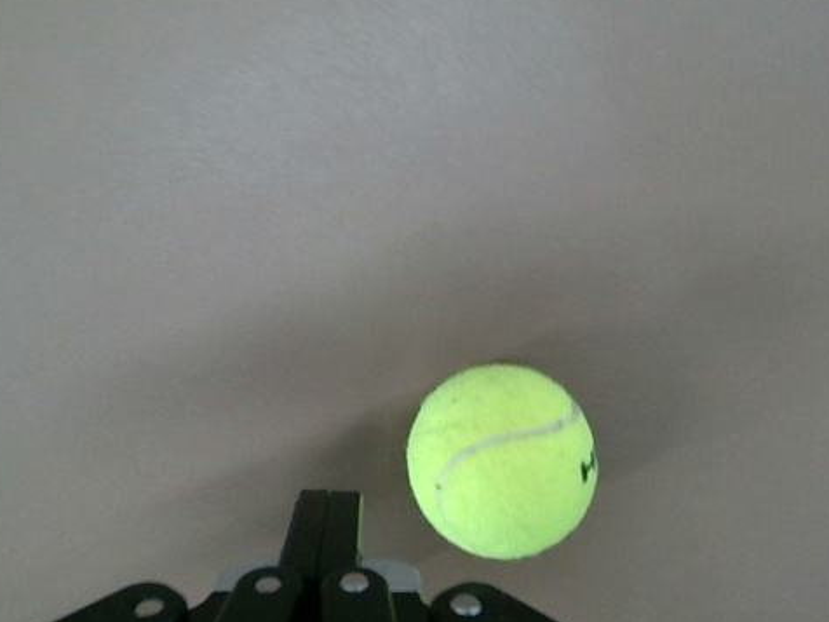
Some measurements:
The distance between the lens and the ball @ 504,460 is 21 centimetres.
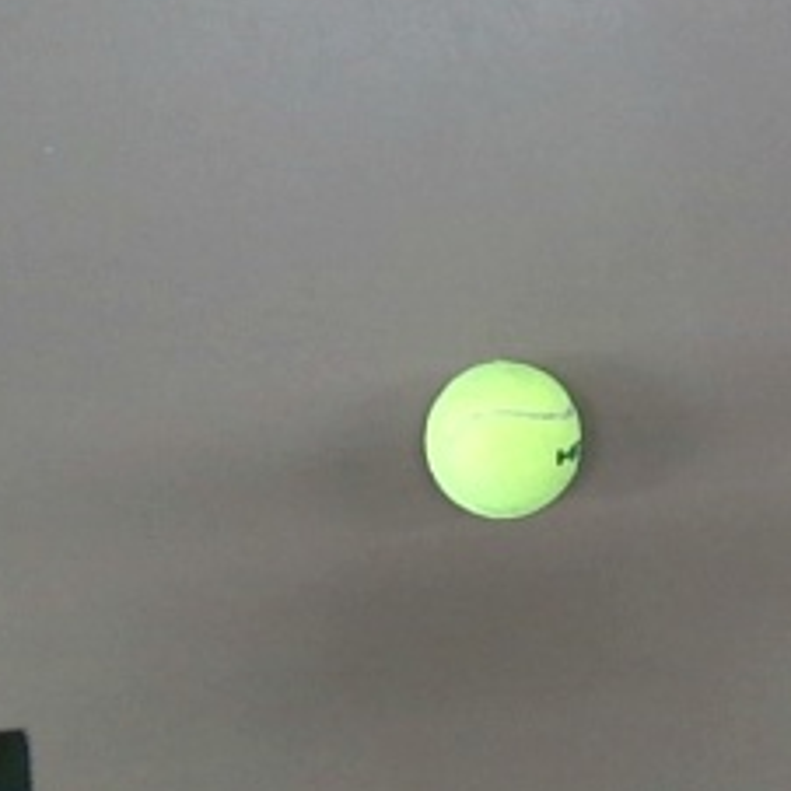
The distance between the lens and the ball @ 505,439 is 55 centimetres.
